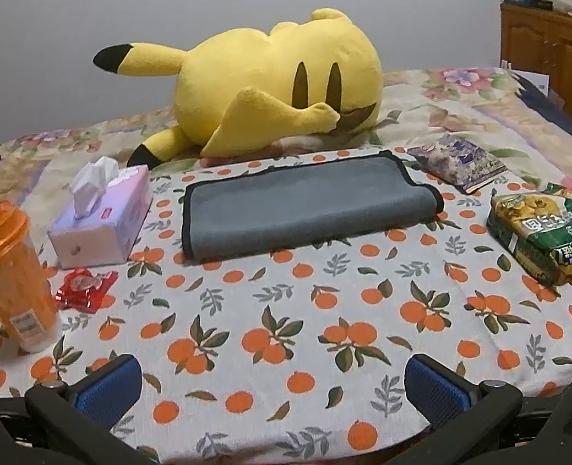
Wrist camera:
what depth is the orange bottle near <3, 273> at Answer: around 27.9 centimetres
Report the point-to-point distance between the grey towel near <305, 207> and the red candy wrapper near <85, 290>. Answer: around 26.2 centimetres
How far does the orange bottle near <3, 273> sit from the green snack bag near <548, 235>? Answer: around 50.9 centimetres
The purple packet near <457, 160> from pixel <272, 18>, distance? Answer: around 132.7 centimetres
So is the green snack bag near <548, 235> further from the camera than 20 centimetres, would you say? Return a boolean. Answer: true
